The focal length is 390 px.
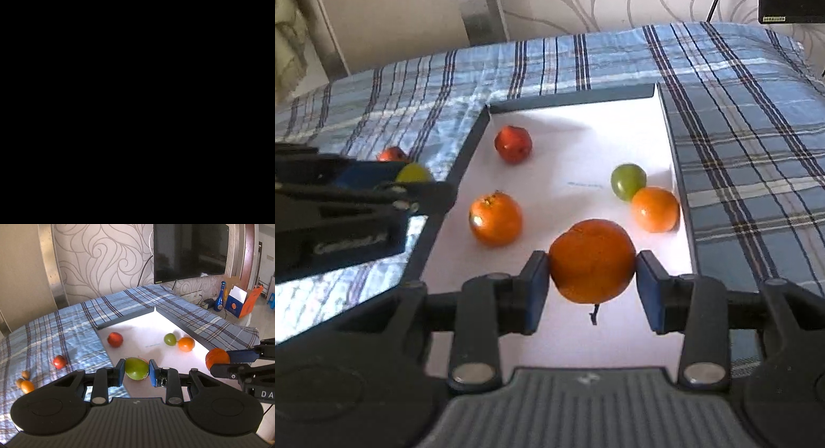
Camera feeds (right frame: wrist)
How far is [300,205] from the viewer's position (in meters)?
0.130

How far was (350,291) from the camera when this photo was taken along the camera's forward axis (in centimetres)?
28.8

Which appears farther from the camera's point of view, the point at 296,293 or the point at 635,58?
the point at 635,58

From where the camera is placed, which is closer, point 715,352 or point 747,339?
point 715,352

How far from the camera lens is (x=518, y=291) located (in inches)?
3.94

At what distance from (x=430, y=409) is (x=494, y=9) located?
2.244ft

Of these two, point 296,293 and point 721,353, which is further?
point 296,293

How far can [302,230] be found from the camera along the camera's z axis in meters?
0.116

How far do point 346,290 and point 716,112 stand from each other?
37.6cm

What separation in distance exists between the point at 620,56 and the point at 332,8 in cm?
56.2

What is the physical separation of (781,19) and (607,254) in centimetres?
62.5

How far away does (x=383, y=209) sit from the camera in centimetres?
15.2

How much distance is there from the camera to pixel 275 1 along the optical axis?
51.1 centimetres

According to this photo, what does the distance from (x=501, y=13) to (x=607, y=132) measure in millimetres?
428

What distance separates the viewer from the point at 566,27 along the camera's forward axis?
0.653 m

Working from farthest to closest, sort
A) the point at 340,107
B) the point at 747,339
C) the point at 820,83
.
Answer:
the point at 340,107
the point at 820,83
the point at 747,339

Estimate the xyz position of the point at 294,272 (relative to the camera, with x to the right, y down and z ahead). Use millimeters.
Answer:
(-89, 20, 117)

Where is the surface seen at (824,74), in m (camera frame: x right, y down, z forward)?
(0.576, -0.298, 0.638)

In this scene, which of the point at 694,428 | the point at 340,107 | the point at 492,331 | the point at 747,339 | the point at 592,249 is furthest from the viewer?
the point at 340,107

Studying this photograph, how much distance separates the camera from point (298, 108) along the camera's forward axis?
1.894 ft

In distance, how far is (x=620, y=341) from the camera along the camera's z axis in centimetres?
21.9

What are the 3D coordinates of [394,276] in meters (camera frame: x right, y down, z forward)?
(-0.122, 0.044, 0.292)

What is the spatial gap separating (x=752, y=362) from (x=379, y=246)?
0.590 ft
